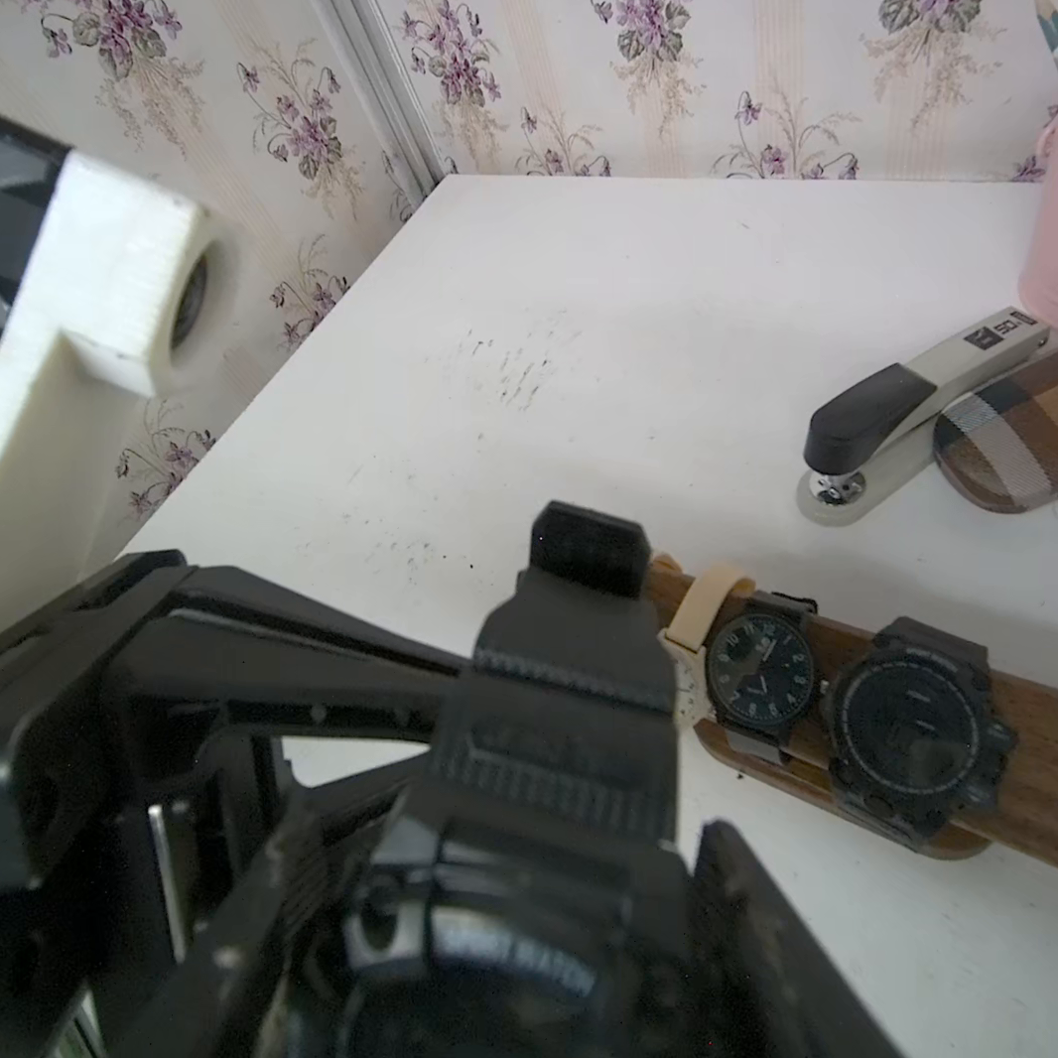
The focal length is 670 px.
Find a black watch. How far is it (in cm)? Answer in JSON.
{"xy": [922, 743], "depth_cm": 21.5}
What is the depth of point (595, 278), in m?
0.57
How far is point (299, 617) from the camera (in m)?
0.14
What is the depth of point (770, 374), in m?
0.44
